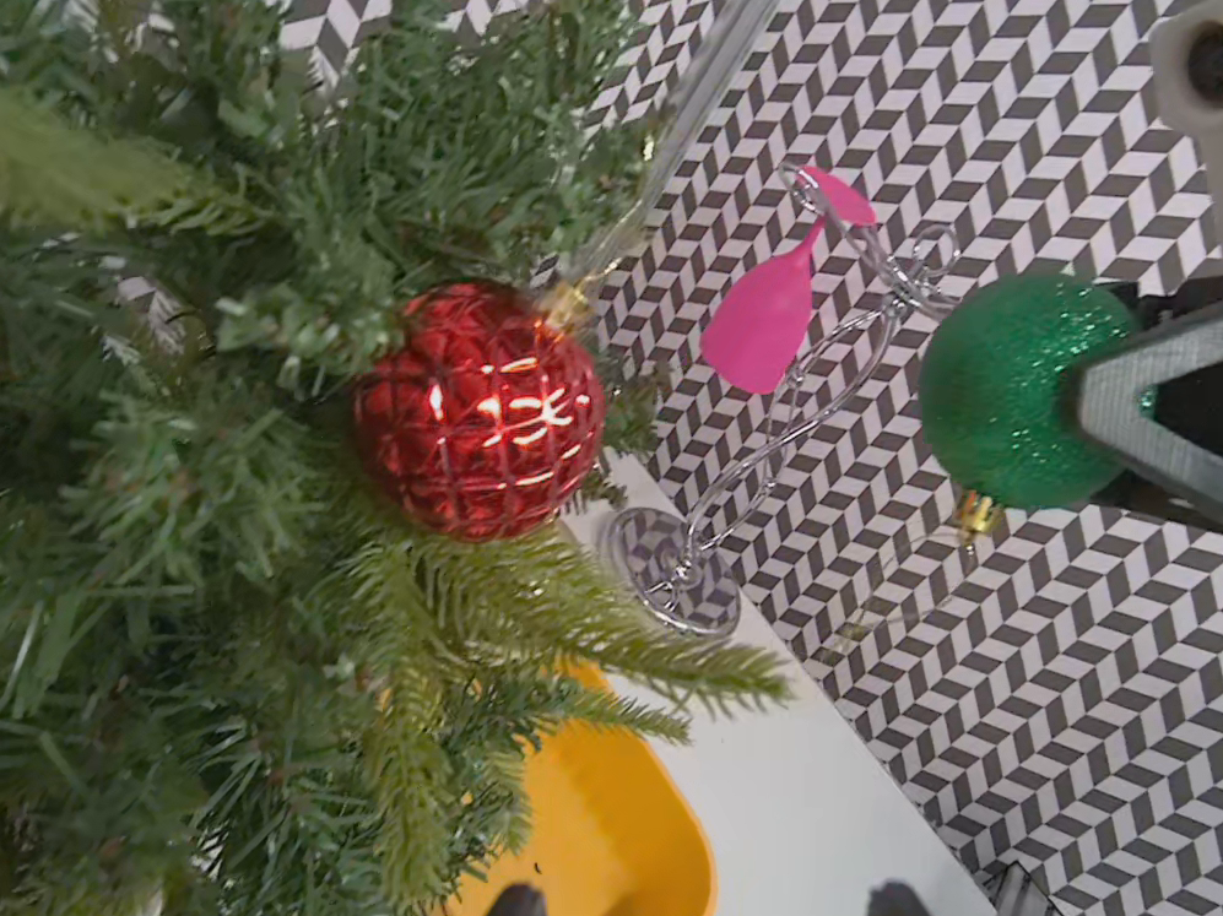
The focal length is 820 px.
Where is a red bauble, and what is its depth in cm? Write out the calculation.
Position in the image: (480, 412)
Opposite edges: (402, 507), (551, 325)
Span in pixels = sqrt((551 - 402)^2 + (507 - 325)^2) = 235 px
True span ≈ 4.8 cm
Distance from the camera = focal length * true span / span in pixels = 820 * 4.8 / 235 = 16.7 cm
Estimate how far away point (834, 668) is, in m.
0.819
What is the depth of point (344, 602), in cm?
18.0
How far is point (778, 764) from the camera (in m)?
0.679
